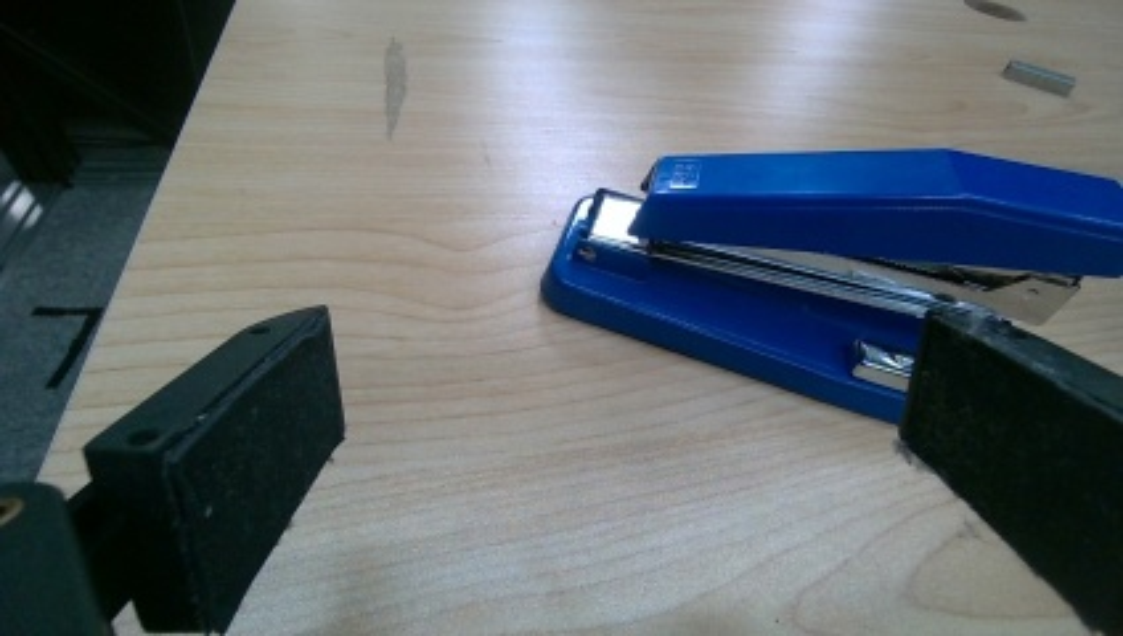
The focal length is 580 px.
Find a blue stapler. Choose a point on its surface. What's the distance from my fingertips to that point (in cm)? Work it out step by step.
Where the fingertips would meet: at (612, 328), depth ≈ 11.2 cm
Blue stapler: at (777, 266), depth ≈ 15.9 cm
Forward = object depth - fingertip depth = 15.9 - 11.2 = 4.7 cm
Right of the fingertips ≈ 5.0 cm
Down from the fingertips ≈ -1.6 cm
Straight-line distance = √(forward² + right² + down²) = √(4.7² + 5.0² + (-1.6)²) = 7.0 cm
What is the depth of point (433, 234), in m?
0.18
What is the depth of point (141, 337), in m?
0.14
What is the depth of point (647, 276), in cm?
16.4
